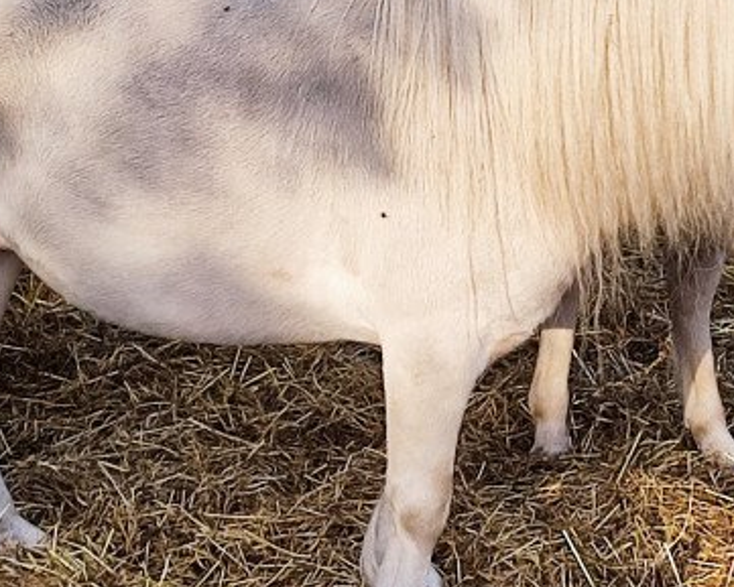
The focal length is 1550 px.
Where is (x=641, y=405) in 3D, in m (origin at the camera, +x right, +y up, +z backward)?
(0.78, -0.32, -4.40)

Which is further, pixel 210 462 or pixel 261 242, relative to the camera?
pixel 210 462

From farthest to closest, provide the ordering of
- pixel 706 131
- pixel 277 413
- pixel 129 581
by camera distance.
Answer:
pixel 277 413 > pixel 129 581 > pixel 706 131

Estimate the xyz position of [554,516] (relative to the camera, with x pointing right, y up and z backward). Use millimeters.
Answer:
(462, -552, -3814)

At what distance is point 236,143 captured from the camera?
115 inches

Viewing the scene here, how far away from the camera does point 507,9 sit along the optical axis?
2.78 m

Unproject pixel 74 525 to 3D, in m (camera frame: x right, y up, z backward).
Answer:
(-0.69, -0.55, -3.72)

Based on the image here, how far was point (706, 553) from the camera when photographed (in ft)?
11.9

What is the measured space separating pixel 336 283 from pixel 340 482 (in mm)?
1061

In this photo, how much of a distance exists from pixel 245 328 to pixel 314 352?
1470 millimetres

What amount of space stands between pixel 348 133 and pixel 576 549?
51.2 inches

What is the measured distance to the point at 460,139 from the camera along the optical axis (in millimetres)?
2825

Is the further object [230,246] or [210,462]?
[210,462]

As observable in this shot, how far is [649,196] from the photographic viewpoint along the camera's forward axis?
2822mm

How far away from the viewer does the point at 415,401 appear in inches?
117

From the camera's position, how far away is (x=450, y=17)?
283cm

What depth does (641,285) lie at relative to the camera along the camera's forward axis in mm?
4953

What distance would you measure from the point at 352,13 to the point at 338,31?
0.04m

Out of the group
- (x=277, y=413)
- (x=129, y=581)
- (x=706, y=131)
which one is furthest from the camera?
(x=277, y=413)

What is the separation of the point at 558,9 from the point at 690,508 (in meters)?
1.55

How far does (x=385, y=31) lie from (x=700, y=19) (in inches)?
23.0

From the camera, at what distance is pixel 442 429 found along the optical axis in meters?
3.00

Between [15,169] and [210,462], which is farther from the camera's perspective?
[210,462]
